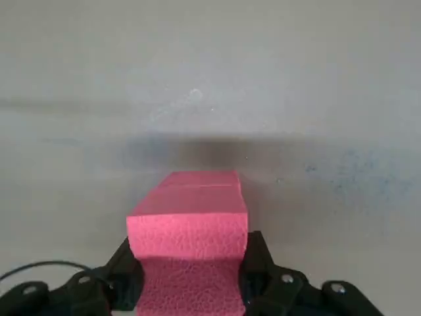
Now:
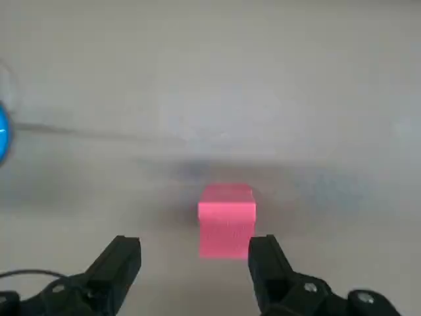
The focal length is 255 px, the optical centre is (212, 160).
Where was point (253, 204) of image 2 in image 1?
[242, 213]
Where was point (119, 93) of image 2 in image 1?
[20, 31]
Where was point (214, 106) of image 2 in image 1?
[177, 47]
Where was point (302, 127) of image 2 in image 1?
[320, 75]
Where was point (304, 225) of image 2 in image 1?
[324, 228]
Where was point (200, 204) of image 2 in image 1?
[129, 220]
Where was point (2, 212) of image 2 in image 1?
out of view
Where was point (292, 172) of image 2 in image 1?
[304, 148]
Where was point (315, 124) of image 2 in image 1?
[340, 70]
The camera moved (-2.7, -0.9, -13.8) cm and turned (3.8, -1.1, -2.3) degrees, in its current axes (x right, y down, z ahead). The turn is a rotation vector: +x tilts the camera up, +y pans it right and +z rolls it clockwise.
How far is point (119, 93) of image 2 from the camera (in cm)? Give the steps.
In image 1: (20, 31)
Lens distortion: small
Corrected for the turn = (20, 31) rotated by (-3.8, 1.1, 2.3) degrees = (38, 46)
Shift in x = 38 − 119 = -81 px
Pixels from centre = 38 − 212 = -174 px
Depth = (focal length × move right − pixels from centre × move ahead) / shift = (255 × (-2.7) − (-174) × (-13.8)) / (-81) = (-688.5 − 2401.2) / (-81) = -3089.7 / (-81) = 38.1 cm
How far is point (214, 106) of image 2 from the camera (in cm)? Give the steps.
In image 1: (177, 47)
Lens distortion: small
Corrected for the turn = (177, 47) rotated by (-3.8, 1.1, 2.3) degrees = (187, 66)
Shift in y = 66 − 106 = -40 px
Pixels from centre = 66 − 160 = -94 px
Depth = (focal length × move down − pixels from centre × move ahead) / shift = (255 × (-0.9) − (-94) × (-13.8)) / (-40) = (-229.5 − 1297.2) / (-40) = -1526.7 / (-40) = 38.2 cm
